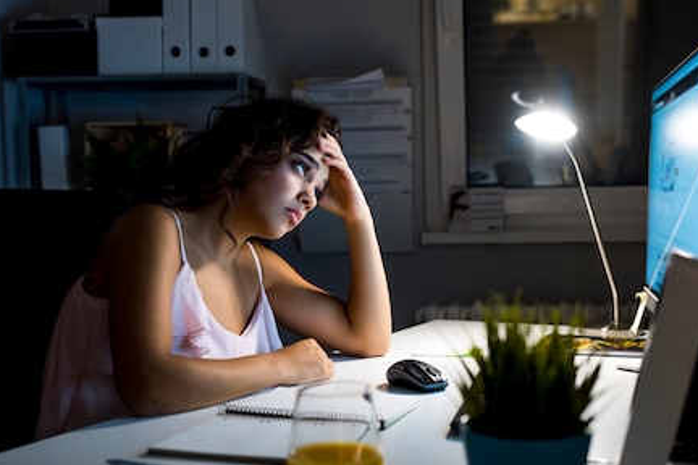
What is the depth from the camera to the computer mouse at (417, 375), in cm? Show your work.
Edge pixels: (386, 371), (448, 382)
True span across the view ≈ 9.3 cm
Span in pixels = √((448 − 386)² + (382 − 371)²) = 63 px
Focal length ≈ 910 px
Depth = focal length × true span ÷ span in pixels = 910 × 9.3 ÷ 63 = 134.3 cm
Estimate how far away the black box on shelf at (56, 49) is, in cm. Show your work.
Edge pixels: (3, 47), (96, 45)
True span across the view ≈ 27.4 cm
Span in pixels = √((96 − 3)² + (47 − 45)²) = 93 px
Depth = focal length × true span ÷ span in pixels = 910 × 27.4 ÷ 93 = 268.1 cm
